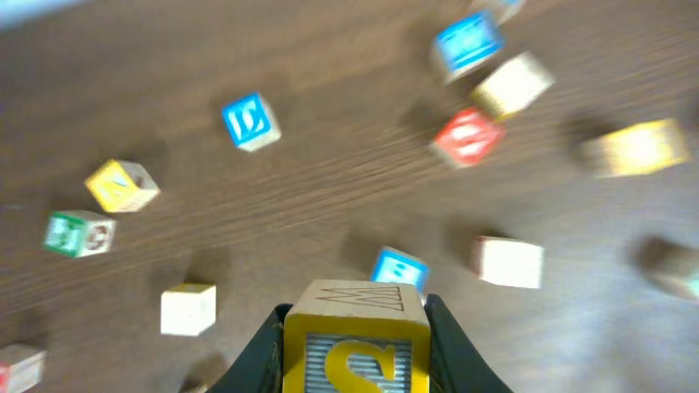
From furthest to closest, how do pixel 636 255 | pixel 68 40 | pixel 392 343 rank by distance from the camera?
1. pixel 68 40
2. pixel 636 255
3. pixel 392 343

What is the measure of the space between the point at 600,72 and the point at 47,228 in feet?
1.601

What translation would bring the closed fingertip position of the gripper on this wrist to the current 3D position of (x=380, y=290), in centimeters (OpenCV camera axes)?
(0.9, -0.8, 0.3)

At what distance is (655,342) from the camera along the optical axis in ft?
0.883

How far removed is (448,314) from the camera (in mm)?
85

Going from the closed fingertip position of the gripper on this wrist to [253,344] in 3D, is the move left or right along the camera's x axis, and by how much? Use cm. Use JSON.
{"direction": "left", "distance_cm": 1.9}

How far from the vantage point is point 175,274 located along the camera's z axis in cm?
30.5

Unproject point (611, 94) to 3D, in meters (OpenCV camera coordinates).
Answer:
(0.204, -0.081, 0.276)

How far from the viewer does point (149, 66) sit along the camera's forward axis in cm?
31.0

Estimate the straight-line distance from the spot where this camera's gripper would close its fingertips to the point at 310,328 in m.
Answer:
0.019

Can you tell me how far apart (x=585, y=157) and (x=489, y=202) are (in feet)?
0.270

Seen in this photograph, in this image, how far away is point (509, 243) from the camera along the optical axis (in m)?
0.250

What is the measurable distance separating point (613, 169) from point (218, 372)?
347 mm

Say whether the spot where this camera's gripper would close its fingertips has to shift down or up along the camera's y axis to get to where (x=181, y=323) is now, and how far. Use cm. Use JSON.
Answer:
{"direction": "down", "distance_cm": 6.4}

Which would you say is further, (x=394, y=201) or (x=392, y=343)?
(x=394, y=201)

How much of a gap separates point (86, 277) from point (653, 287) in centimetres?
46.9

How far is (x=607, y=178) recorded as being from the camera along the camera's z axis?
275 mm

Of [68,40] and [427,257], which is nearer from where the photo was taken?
[427,257]

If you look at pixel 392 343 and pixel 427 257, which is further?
pixel 427 257

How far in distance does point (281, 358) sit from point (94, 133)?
33.2cm

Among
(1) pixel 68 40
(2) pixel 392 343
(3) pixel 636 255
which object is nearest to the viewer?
(2) pixel 392 343

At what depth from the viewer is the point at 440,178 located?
0.939ft

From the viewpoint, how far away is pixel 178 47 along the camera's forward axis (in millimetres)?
308

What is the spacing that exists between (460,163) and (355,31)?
141 millimetres

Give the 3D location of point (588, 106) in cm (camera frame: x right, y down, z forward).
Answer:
(18.7, -7.2, 27.7)

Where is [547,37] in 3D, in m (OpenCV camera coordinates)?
(0.157, -0.127, 0.281)

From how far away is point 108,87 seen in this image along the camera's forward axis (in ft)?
1.026
